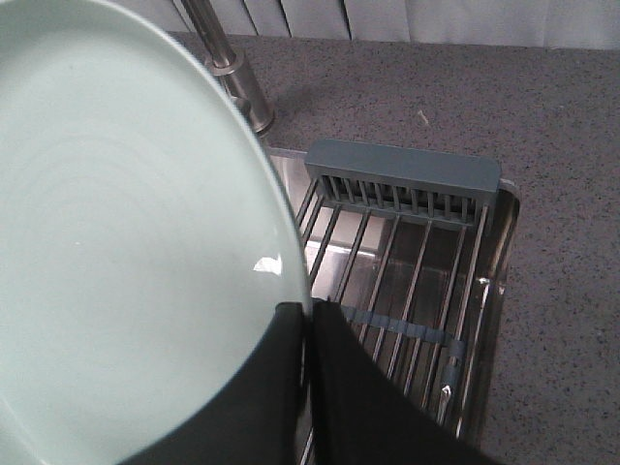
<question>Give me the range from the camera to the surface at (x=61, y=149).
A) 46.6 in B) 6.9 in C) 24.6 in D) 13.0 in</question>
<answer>B</answer>
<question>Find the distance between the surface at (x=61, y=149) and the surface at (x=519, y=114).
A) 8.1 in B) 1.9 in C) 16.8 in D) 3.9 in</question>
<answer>C</answer>
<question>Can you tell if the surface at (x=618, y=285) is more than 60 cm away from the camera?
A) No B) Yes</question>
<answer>A</answer>
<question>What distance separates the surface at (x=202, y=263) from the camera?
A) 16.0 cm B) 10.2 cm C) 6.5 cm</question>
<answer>A</answer>
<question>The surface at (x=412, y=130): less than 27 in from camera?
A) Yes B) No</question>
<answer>A</answer>
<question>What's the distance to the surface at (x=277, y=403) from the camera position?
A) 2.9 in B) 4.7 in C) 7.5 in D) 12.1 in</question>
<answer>A</answer>
